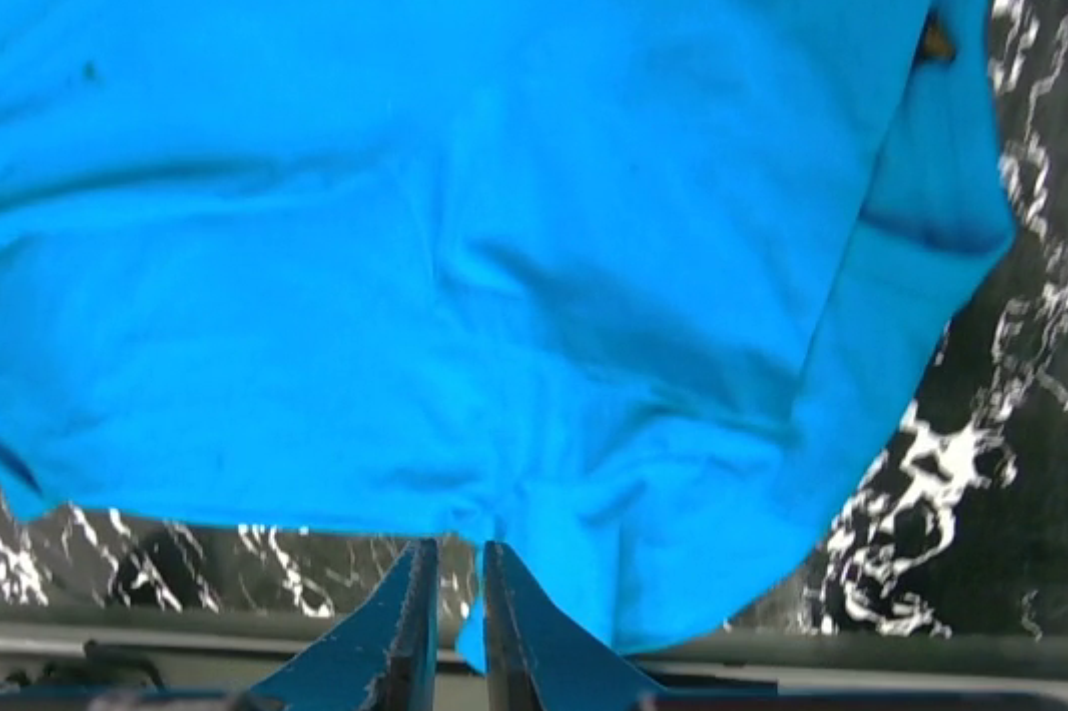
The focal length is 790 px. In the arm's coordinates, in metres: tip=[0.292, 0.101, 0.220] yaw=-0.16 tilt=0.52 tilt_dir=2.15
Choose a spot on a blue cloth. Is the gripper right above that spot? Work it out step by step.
Blue cloth: pixel (576, 263)
Spot straight below the gripper: (645, 277)
Gap right in the picture ≈ -0.029 m
Gap up in the picture ≈ 0.003 m
Picture right, in the arm's axes = (cos(yaw), sin(yaw)) = (cos(-0.16), sin(-0.16)) = (0.987, -0.159)
Picture up, in the arm's axes = (-sin(yaw), cos(yaw)) = (0.159, 0.987)
Move = gap right × picture right + gap up × picture up = -0.029 × (0.987, -0.159) + 0.003 × (0.159, 0.987) = (-0.028, 0.008) m
Target = tip + move = (0.292, 0.101) + (-0.028, 0.008) = (0.264, 0.109) m
Length of the move = √((-0.028)² + 0.008²) = 0.029 m
Lined up (within 0.02 m)? 0.029 ≥ 0.02, so no
